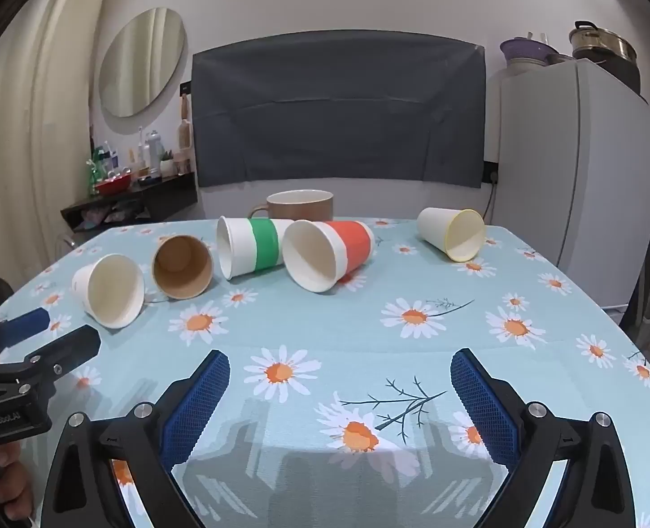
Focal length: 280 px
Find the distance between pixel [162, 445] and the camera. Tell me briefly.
I'd estimate 5.3 centimeters.
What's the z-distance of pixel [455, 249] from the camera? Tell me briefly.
The camera is 35.1 centimeters from pixel [455, 249].
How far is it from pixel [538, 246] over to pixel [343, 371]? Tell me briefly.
About 81.1 centimeters, straight-line.
